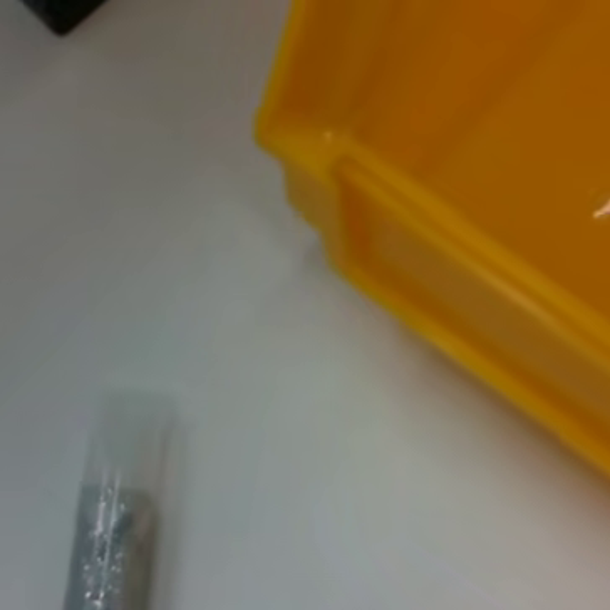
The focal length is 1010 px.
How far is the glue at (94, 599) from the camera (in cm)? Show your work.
Real size ≈ 1.7 cm
Opposite edges: (64, 595), (149, 608)
Apparent size = √((149 − 64)² + (608 − 595)²) = 86 px
Distance from the camera = focal length × real size / apparent size = 1010 × 1.7 / 86 = 20.0 cm
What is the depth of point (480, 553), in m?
0.20
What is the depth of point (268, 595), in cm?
20.2
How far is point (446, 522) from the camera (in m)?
0.21
